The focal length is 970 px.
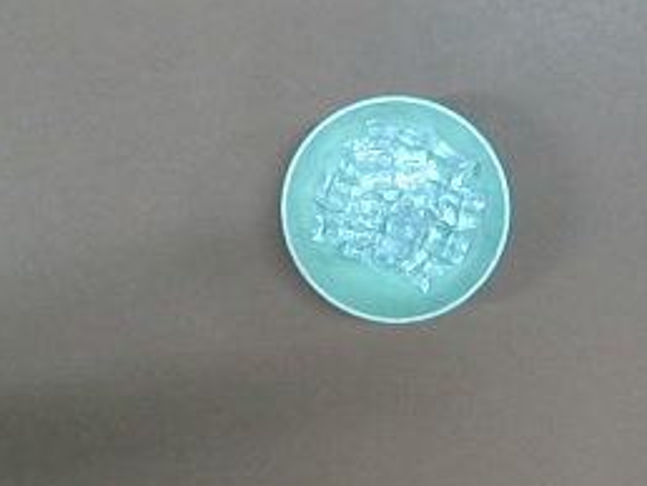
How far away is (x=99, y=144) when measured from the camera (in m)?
0.639

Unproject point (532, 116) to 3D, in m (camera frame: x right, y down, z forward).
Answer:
(0.132, -0.079, 0.599)

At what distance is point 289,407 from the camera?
2.136 ft

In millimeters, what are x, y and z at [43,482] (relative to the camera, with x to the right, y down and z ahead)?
(-187, 162, 682)

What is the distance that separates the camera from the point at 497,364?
2.059ft

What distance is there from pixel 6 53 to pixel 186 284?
7.23 inches

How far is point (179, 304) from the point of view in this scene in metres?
0.650

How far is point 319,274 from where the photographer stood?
0.596 m

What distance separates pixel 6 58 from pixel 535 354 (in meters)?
0.386

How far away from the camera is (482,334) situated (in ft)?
2.053

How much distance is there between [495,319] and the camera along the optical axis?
0.623 m

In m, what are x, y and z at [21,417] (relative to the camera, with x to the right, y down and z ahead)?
(-0.200, 0.117, 0.677)

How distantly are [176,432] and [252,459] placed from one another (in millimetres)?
53

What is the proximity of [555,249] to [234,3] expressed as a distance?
254 millimetres

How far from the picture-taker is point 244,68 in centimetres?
61.9

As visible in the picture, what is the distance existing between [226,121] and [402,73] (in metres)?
0.115

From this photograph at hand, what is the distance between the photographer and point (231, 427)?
659 mm

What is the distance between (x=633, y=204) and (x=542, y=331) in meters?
0.101
